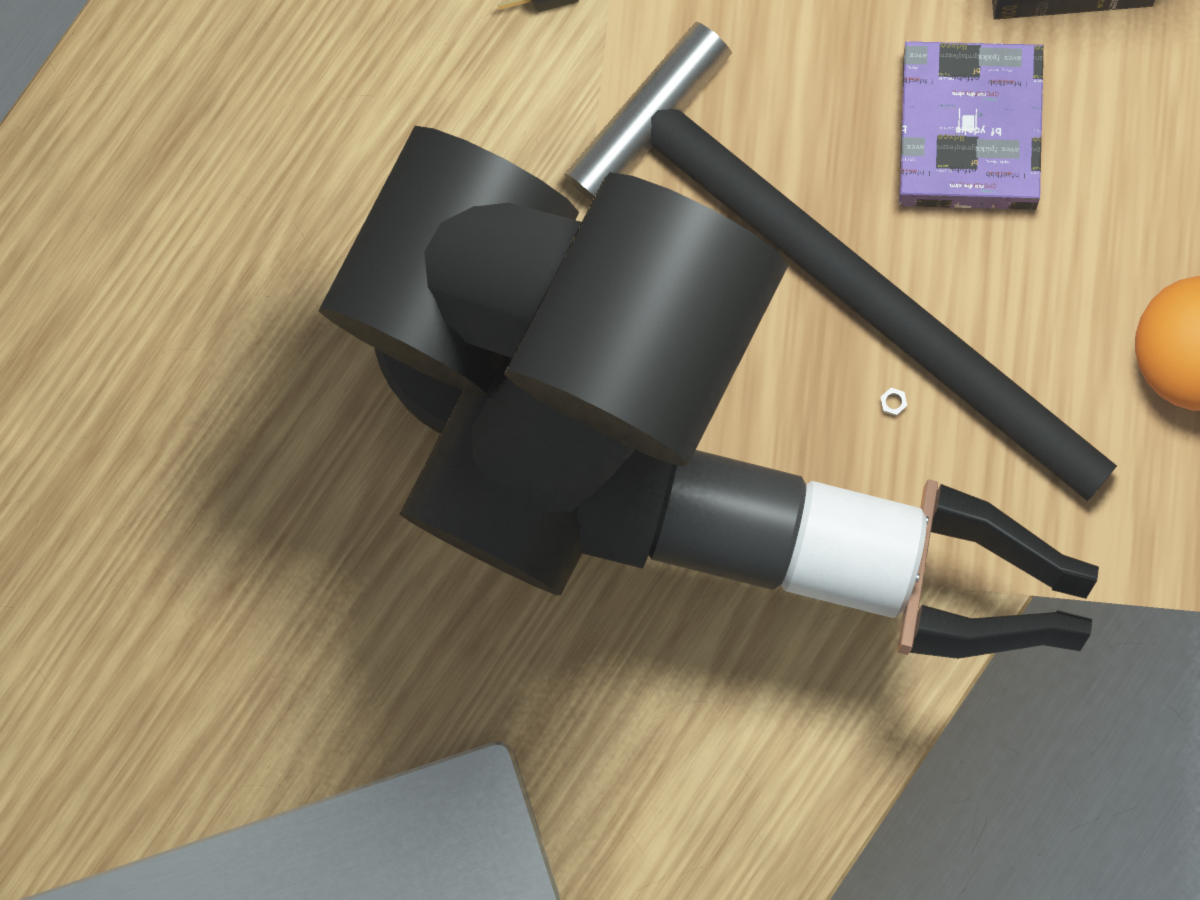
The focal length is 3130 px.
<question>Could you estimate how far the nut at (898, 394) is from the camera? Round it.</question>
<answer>1.7 m</answer>
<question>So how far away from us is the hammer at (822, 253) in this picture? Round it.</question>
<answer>1.7 m</answer>
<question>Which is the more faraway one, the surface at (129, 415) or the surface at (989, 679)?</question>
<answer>the surface at (989, 679)</answer>
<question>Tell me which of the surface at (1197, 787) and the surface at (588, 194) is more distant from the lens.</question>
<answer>the surface at (1197, 787)</answer>
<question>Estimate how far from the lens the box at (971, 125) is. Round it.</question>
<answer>1.7 m</answer>
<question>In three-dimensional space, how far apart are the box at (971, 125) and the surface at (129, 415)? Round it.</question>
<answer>0.5 m</answer>
